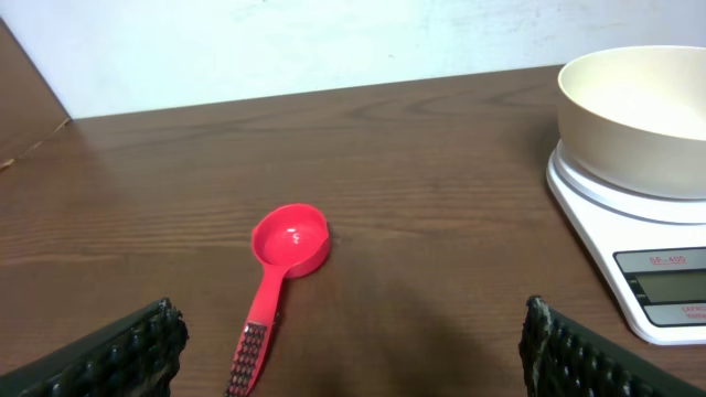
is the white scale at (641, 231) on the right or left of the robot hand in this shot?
right
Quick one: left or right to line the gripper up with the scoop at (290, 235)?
left
